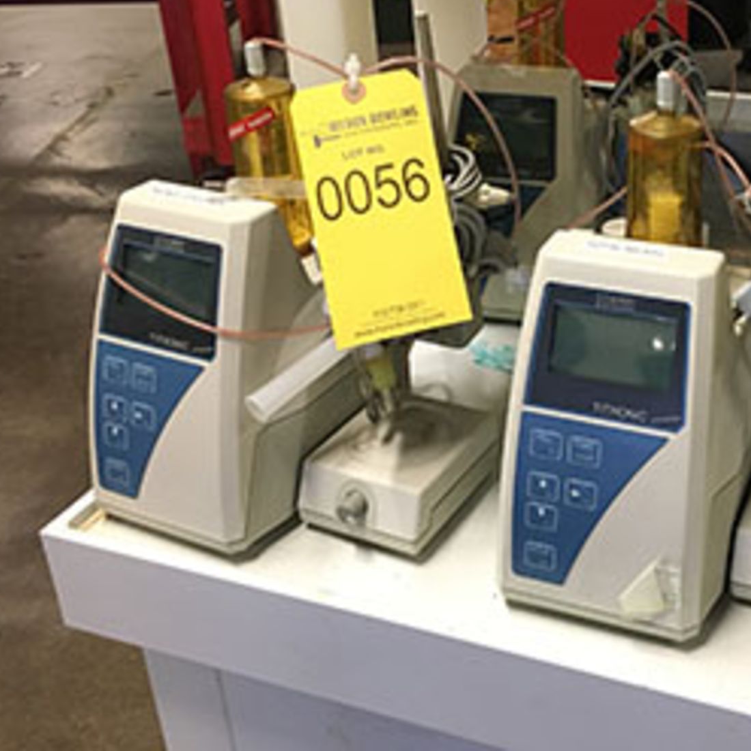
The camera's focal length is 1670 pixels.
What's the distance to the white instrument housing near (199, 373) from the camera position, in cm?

99.9 centimetres or so.

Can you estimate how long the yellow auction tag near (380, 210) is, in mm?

I'd say 149 millimetres.

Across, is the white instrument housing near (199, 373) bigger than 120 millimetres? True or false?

True

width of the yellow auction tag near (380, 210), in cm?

7.9 centimetres or so.

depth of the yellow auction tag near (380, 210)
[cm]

Around 97.3 centimetres.

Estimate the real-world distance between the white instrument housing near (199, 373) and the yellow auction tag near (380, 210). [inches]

Roughly 5.9 inches.

